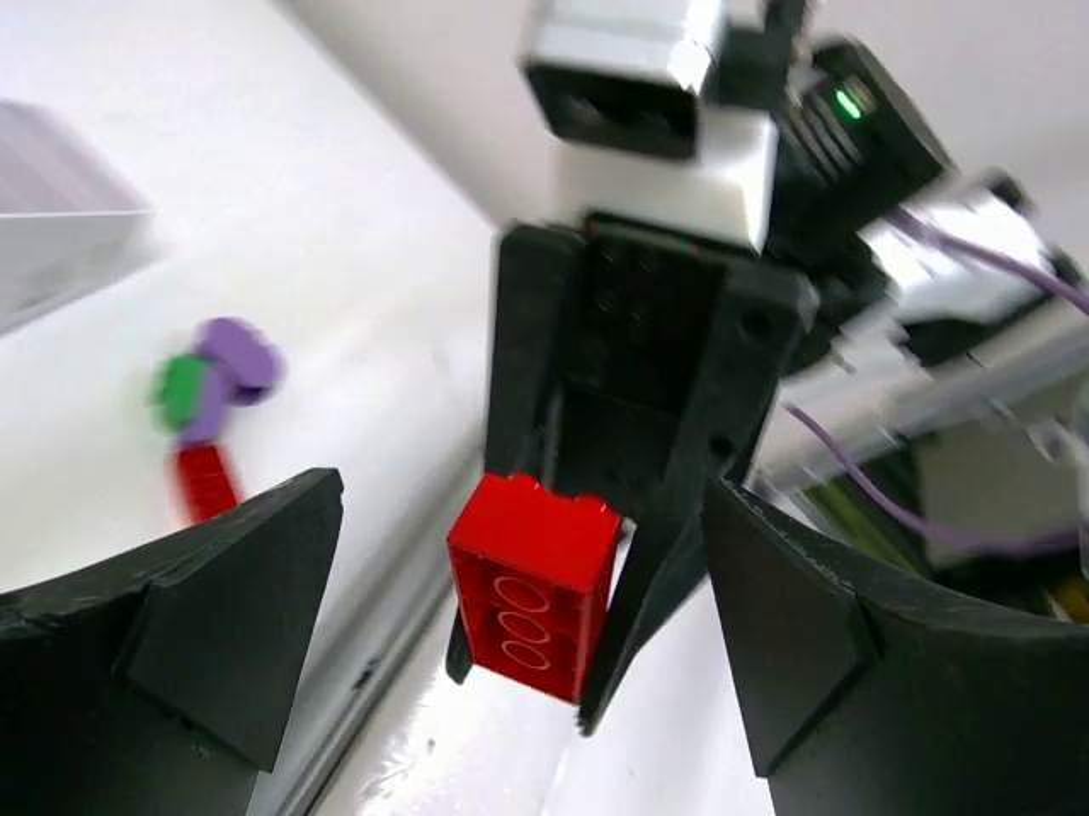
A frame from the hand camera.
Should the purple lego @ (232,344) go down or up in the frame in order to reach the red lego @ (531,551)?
Down
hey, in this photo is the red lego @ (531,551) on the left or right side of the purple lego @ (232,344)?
Right
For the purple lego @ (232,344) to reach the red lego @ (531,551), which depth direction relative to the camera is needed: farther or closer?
Closer
